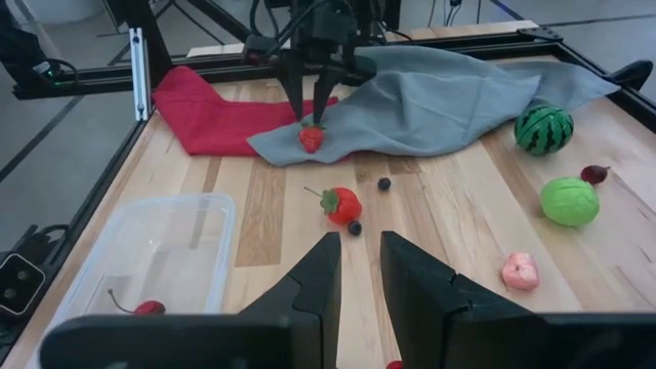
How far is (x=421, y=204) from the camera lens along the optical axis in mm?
376

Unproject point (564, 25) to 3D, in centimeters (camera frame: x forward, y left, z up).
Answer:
(291.0, -207.2, 142.9)

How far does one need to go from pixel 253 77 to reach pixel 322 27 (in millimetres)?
257

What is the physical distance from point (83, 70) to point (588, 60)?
91.7 centimetres

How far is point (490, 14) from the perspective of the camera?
3163 mm

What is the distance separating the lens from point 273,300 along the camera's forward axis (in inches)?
2.50

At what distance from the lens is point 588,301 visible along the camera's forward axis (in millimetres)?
286

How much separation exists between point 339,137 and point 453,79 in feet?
0.702

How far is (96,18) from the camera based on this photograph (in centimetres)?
375.0

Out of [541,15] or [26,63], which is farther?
[541,15]

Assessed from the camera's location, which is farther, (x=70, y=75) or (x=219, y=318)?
(x=70, y=75)

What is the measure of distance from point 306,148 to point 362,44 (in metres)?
0.266

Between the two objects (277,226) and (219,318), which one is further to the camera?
(277,226)

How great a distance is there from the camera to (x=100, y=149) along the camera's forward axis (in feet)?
6.584

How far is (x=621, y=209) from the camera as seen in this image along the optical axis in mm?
353

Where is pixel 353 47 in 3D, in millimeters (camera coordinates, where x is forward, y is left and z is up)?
(447, -32, 187)

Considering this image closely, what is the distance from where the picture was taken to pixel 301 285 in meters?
0.069
